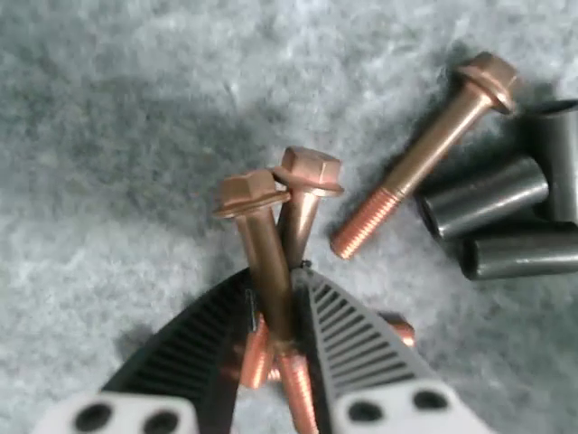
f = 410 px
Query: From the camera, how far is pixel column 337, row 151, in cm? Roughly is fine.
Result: 13
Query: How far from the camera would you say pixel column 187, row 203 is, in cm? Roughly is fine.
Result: 13
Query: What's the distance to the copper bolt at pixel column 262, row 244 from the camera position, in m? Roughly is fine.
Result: 0.11
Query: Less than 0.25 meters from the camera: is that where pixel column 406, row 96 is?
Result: Yes
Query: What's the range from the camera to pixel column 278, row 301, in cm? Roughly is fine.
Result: 12
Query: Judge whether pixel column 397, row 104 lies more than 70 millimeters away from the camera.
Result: Yes
